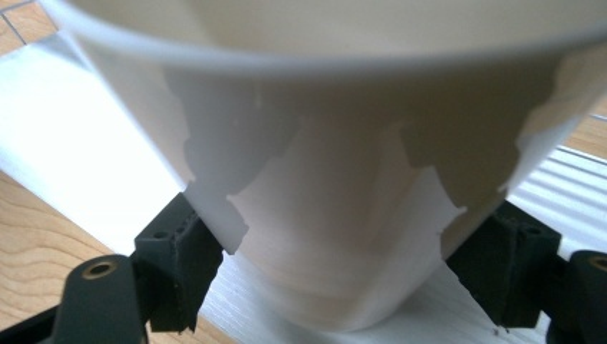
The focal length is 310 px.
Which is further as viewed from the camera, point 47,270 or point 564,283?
point 47,270

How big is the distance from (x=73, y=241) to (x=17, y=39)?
0.217 m

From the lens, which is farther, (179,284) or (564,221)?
(564,221)

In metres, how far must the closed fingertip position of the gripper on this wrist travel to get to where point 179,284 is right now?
0.060

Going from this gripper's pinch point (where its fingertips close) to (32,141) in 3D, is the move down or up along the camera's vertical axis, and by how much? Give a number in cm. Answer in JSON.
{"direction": "up", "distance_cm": 2.5}

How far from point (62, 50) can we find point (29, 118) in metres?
0.067

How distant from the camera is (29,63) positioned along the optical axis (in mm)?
201

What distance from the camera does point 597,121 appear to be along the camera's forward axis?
0.608 feet

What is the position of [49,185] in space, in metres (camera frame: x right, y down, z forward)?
(-0.116, 0.006, 0.141)

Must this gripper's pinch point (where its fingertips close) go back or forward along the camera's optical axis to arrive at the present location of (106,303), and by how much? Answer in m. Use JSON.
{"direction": "back", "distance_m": 0.059}

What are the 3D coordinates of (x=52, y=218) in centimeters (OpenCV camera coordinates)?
(-12.0, 2.2, 14.7)

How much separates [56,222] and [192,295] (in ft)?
0.385

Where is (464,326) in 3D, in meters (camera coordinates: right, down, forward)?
(0.057, 0.054, 0.109)

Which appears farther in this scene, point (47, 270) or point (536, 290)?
point (47, 270)

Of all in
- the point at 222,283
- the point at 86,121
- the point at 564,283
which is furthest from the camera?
the point at 86,121

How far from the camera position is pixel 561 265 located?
0.220ft

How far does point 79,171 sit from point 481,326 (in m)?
0.181

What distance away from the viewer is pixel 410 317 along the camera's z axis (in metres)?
0.112

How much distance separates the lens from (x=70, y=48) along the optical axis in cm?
21.2

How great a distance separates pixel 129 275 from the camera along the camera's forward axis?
0.197ft

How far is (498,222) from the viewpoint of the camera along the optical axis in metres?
0.071

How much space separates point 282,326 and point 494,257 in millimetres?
69

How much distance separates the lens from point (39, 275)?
0.130m

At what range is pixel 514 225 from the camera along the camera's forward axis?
0.069 metres

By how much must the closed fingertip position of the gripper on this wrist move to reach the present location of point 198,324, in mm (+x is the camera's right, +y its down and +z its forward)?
(-49, 50, 6)

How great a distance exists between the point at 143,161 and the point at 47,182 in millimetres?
43

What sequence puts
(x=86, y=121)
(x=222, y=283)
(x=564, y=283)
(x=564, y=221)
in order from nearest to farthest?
(x=564, y=283) → (x=222, y=283) → (x=564, y=221) → (x=86, y=121)
